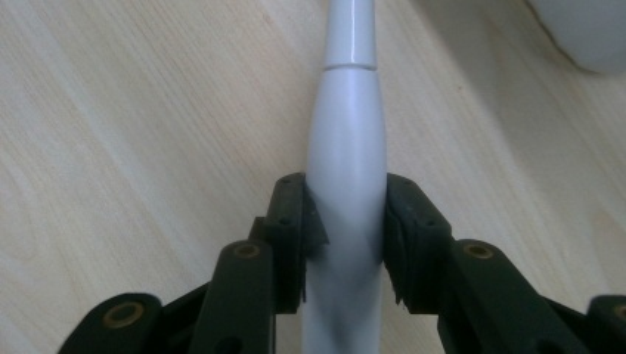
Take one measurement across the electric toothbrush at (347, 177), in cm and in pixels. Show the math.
True size ≈ 2.2 cm
Edge pixels: (306, 176), (385, 178)
Apparent size = sqrt((385 - 306)^2 + (178 - 176)^2) = 79 px
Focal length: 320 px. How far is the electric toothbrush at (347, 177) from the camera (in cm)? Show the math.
Distance = focal length * true size / apparent size = 320 * 2.2 / 79 = 8.9 cm
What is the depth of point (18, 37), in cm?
12.2
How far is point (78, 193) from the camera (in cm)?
12.5
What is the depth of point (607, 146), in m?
0.127
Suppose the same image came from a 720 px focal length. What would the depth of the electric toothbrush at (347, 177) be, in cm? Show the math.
Distance = focal length * true size / apparent size = 720 * 2.2 / 79 = 20.1 cm
